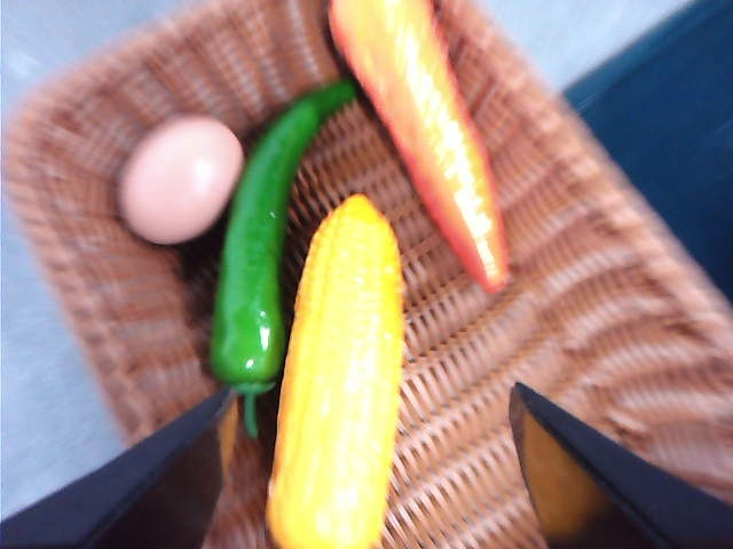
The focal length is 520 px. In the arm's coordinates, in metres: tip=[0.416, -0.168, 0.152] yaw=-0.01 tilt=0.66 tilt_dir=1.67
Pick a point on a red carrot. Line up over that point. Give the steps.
Red carrot: at (424, 114)
Spot straight below the gripper: (395, 411)
Error right in the image: about 0.015 m
Error up in the image: about 0.117 m
Image right, in the arm's axes = (cos(yaw), sin(yaw)) = (cos(-0.01), sin(-0.01)) = (1.000, -0.010)
Image up, in the arm's axes = (-sin(yaw), cos(yaw)) = (0.010, 1.000)
Move = error right * image right + error up * image up = 0.015 * (1.000, -0.010) + 0.117 * (0.010, 1.000) = (0.016, 0.117) m
Goal = tip + move = (0.416, -0.168) + (0.016, 0.117) = (0.432, -0.051) m
Length of the move = sqrt(0.016^2 + 0.117^2) = 0.118 m
Lined up to begin with (within 0.02 m)? 0.118 >= 0.02, so no
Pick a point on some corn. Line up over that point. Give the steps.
Corn: at (338, 389)
Spot straight below the gripper: (395, 411)
Error right in the image: about -0.019 m
Error up in the image: about 0.008 m
Image right, in the arm's axes = (cos(yaw), sin(yaw)) = (cos(-0.01), sin(-0.01)) = (1.000, -0.010)
Image up, in the arm's axes = (-sin(yaw), cos(yaw)) = (0.010, 1.000)
Move = error right * image right + error up * image up = -0.019 * (1.000, -0.010) + 0.008 * (0.010, 1.000) = (-0.019, 0.008) m
Goal = tip + move = (0.416, -0.168) + (-0.019, 0.008) = (0.397, -0.160) m
Length of the move = sqrt((-0.019)^2 + 0.008^2) = 0.021 m
Lined up to begin with (within 0.02 m)? 0.021 >= 0.02, so no
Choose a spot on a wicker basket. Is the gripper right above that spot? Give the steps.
Wicker basket: at (573, 297)
Spot straight below the gripper: (395, 411)
Error right in the image: about 0.074 m
Error up in the image: about 0.046 m
Image right, in the arm's axes = (cos(yaw), sin(yaw)) = (cos(-0.01), sin(-0.01)) = (1.000, -0.010)
Image up, in the arm's axes = (-sin(yaw), cos(yaw)) = (0.010, 1.000)
Move = error right * image right + error up * image up = 0.074 * (1.000, -0.010) + 0.046 * (0.010, 1.000) = (0.074, 0.045) m
Goal = tip + move = (0.416, -0.168) + (0.074, 0.045) = (0.490, -0.123) m
Length of the move = sqrt(0.074^2 + 0.045^2) = 0.087 m
Lined up (within 0.02 m)? 0.087 >= 0.02, so no
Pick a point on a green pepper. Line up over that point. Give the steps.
Green pepper: at (258, 263)
Spot straight below the gripper: (395, 411)
Error right in the image: about -0.056 m
Error up in the image: about 0.060 m
Image right, in the arm's axes = (cos(yaw), sin(yaw)) = (cos(-0.01), sin(-0.01)) = (1.000, -0.010)
Image up, in the arm's axes = (-sin(yaw), cos(yaw)) = (0.010, 1.000)
Move = error right * image right + error up * image up = -0.056 * (1.000, -0.010) + 0.060 * (0.010, 1.000) = (-0.055, 0.061) m
Goal = tip + move = (0.416, -0.168) + (-0.055, 0.061) = (0.361, -0.107) m
Length of the move = sqrt((-0.055)^2 + 0.061^2) = 0.082 m
Lined up to begin with (within 0.02 m)? 0.082 >= 0.02, so no
